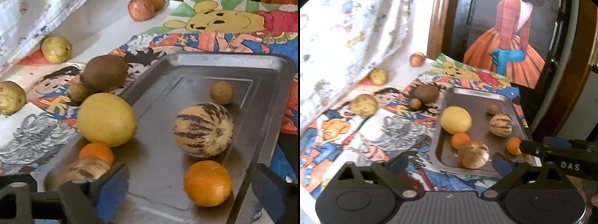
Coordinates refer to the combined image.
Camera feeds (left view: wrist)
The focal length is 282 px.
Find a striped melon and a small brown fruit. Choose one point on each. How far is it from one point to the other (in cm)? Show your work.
Striped melon: at (203, 130), depth: about 23.1 cm
Small brown fruit: at (221, 92), depth: about 30.7 cm
Difference in the image plane: about 4.1 cm
Depth difference = 30.7 - 23.1 = 7.6 cm
Straight-line distance = sqrt(difference in the image plane^2 + depth difference^2) = sqrt(4.1^2 + 7.6^2) = 8.6 cm
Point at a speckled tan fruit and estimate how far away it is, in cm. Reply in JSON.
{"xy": [86, 170], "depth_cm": 20.7}
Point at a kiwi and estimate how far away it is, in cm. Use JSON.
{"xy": [105, 72], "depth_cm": 37.3}
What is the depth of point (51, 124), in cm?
33.4
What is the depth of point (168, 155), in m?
0.27
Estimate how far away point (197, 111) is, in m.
0.24
